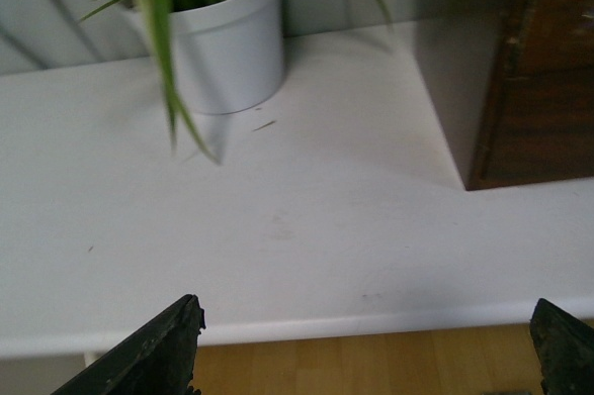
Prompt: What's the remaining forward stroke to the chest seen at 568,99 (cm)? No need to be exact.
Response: That'd be 22 cm.

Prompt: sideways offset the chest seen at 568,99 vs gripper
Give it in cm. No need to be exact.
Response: Close to 17 cm to the right.

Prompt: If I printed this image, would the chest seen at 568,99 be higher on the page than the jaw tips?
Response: Yes.

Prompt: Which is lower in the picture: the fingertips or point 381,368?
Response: In the picture, point 381,368 appears lower than the fingertips.

